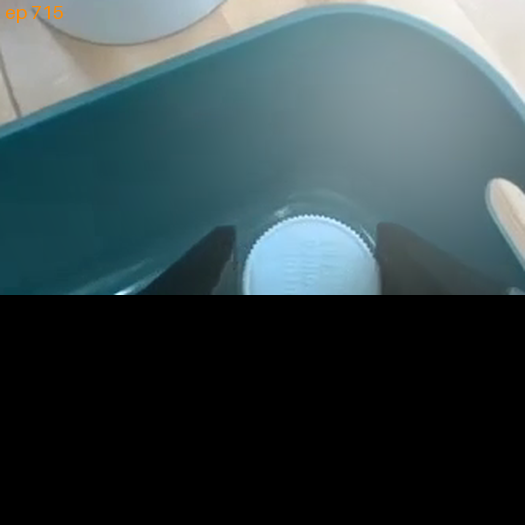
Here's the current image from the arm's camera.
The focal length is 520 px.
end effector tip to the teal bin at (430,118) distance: 41 millimeters
